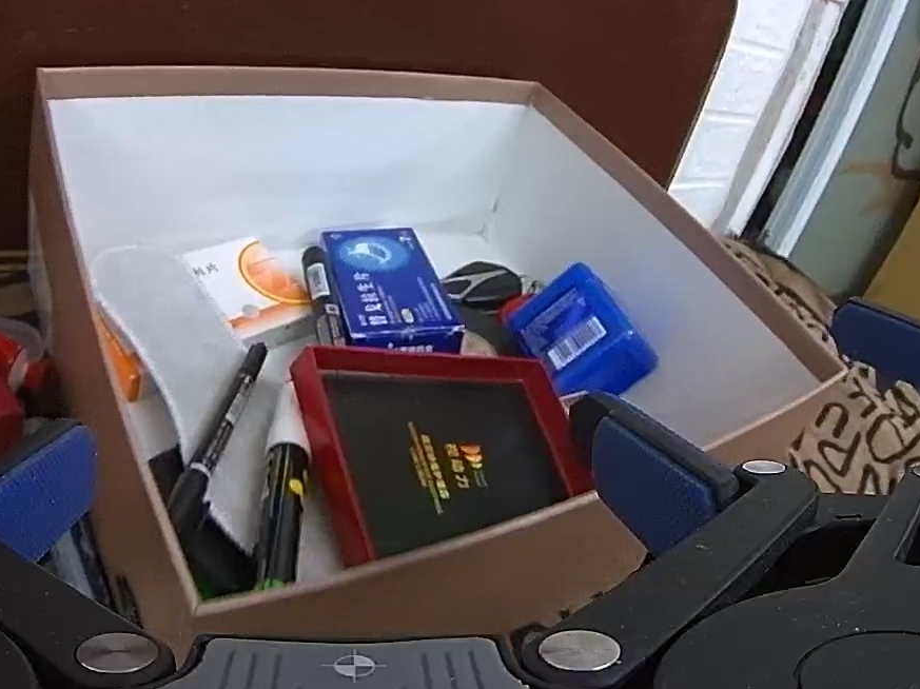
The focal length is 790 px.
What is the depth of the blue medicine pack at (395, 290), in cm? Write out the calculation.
Actual span ≈ 5.9 cm
Edges: (330, 293), (442, 289)
Span in pixels = √((442 - 330)² + (293 - 289)²) = 112 px
Depth = focal length × actual span / span in pixels = 790 × 5.9 / 112 = 41.6 cm
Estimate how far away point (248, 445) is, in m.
0.315
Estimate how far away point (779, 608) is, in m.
0.061
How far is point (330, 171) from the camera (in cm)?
45.1
